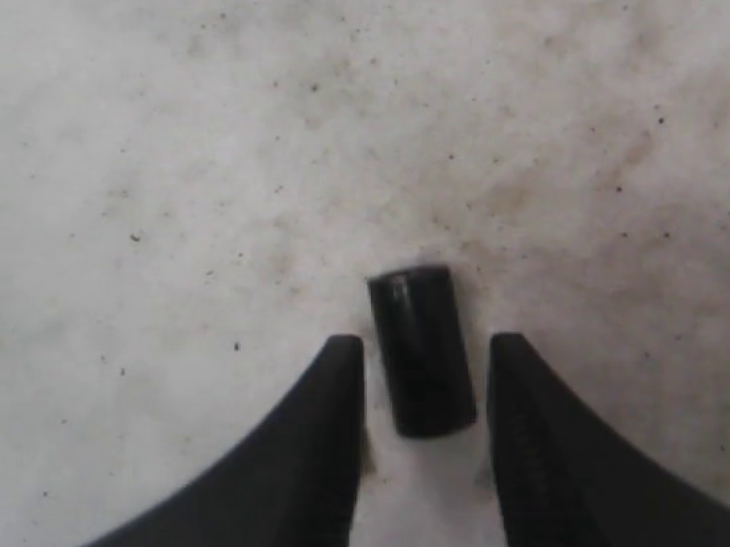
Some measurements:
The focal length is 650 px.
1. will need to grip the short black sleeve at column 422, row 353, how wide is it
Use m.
0.018
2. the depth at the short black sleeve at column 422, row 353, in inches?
5.2
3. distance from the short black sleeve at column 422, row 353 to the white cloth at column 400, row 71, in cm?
6.1
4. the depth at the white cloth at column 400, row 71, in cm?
14.4
